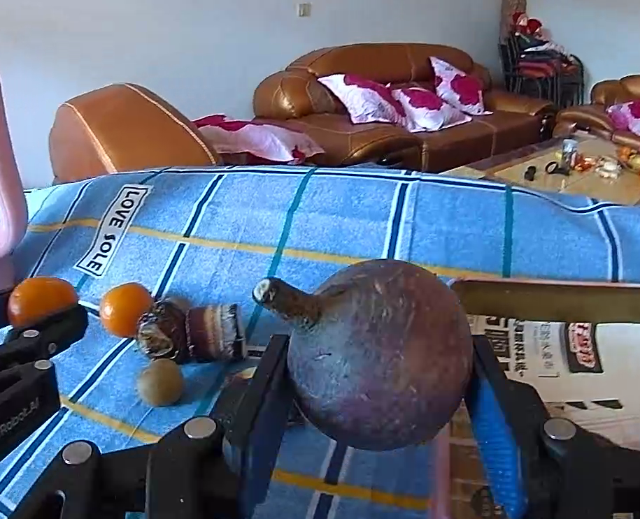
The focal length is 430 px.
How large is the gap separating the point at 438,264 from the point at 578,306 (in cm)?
9.8

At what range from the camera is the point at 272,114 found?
2.36 metres

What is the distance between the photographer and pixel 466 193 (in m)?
0.31

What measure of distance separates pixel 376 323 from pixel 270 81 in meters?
2.57

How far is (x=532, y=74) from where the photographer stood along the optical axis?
320.7 cm

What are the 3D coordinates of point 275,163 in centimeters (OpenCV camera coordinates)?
(-14.7, -31.2, 137.6)

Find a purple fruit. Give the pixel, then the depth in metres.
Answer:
[382, 353], 0.090 metres

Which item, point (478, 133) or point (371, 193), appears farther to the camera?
point (478, 133)

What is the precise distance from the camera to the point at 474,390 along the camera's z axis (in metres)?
0.10

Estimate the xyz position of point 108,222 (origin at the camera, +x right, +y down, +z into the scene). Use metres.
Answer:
(-0.192, -0.030, 0.353)

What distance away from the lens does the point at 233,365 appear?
249mm

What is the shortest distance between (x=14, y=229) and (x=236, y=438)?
0.31 metres

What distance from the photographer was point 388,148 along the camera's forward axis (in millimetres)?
1981

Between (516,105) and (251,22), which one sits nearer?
(251,22)

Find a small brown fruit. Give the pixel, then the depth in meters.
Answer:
[160, 381], 0.216 meters

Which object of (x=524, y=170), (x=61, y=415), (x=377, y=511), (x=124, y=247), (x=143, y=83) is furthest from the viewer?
(x=143, y=83)

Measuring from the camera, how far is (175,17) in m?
1.99

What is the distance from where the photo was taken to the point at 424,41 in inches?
122.87

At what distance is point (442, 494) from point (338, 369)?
7.1 centimetres
